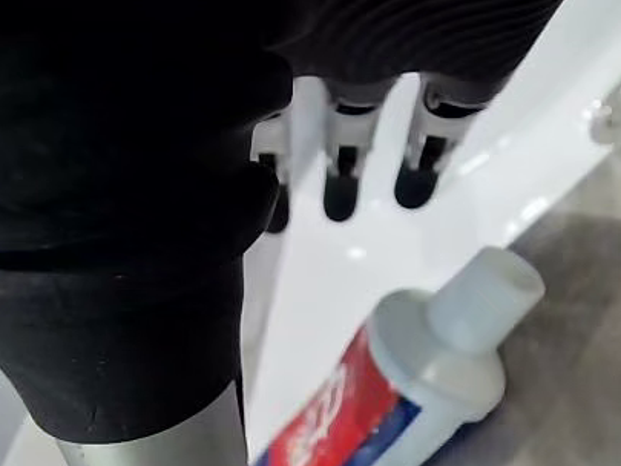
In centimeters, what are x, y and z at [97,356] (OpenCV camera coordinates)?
(-2.9, 1.7, 6.2)

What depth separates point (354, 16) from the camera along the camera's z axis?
0.255 ft

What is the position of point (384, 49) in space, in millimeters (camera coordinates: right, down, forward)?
(13, -33, 87)

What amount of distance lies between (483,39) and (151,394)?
81 millimetres

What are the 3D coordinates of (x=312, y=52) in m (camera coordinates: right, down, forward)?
(0.000, -0.032, 0.085)

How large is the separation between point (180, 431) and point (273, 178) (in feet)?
0.148

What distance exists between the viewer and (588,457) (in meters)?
0.093

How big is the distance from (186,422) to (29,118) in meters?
0.053

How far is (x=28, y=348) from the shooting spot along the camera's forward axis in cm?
6.0

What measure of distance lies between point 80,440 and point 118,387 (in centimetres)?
1.6

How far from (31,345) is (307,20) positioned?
2.25 inches

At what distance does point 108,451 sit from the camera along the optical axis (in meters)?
0.074

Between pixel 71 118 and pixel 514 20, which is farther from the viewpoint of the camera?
pixel 514 20

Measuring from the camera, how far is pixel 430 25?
8.1 centimetres

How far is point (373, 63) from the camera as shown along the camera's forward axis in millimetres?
90

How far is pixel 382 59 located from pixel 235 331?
0.056 metres

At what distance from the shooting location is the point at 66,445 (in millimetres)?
75

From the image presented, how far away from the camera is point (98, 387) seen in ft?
0.214

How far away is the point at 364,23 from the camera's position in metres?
0.080
